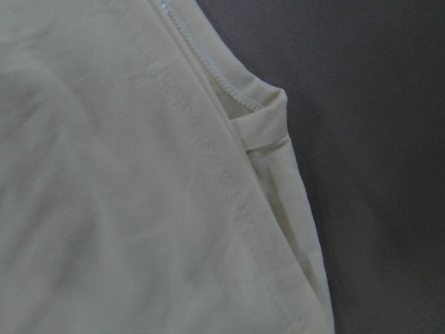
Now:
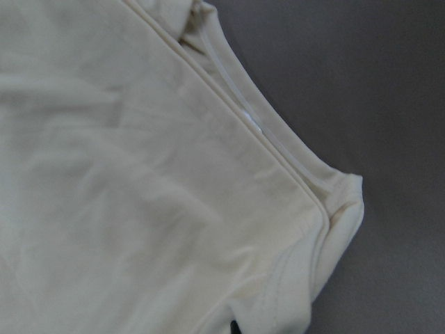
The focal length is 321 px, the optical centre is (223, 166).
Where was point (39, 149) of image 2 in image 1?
out of view
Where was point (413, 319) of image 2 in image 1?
out of view
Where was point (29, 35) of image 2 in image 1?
out of view
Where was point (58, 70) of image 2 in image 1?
out of view
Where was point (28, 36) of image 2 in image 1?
out of view
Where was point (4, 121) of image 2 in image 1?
out of view
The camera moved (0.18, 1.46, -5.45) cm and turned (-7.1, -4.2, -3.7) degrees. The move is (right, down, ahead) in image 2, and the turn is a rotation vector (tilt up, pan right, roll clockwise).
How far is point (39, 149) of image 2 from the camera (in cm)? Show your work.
Same point in image 1: out of view, so can't triangulate
Depth by eye: about 23.7 cm
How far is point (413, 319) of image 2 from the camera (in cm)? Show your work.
Same point in image 1: out of view, so can't triangulate
Depth by eye: about 22.0 cm
